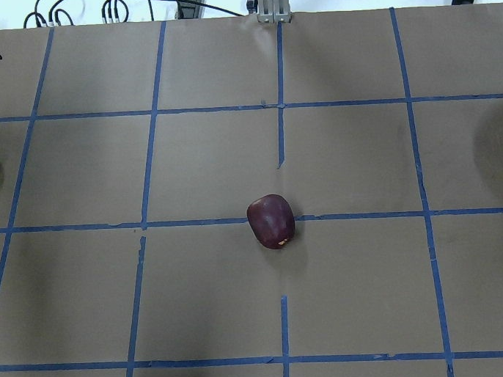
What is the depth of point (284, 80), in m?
1.003
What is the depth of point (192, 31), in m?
1.084
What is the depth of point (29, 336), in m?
0.828
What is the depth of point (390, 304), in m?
0.812
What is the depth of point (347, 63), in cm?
101.6
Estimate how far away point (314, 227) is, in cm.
87.3
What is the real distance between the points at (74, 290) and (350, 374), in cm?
47.0
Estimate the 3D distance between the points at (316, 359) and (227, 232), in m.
0.259
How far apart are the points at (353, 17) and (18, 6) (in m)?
0.808
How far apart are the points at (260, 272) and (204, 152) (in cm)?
25.7
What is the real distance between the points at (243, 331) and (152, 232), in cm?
24.0
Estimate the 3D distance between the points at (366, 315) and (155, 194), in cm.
42.4
